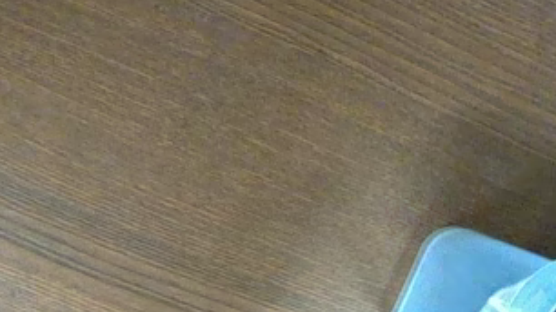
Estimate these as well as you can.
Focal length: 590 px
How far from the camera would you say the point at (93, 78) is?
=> ~0.313 m
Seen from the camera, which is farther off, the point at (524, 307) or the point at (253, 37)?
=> the point at (253, 37)
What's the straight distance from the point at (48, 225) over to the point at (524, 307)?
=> ~0.240 m
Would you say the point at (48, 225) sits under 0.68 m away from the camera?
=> yes
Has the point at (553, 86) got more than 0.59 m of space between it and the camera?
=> no
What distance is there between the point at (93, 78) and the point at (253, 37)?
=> ~0.089 m
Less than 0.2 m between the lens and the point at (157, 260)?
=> no
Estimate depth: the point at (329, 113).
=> ~0.329 m
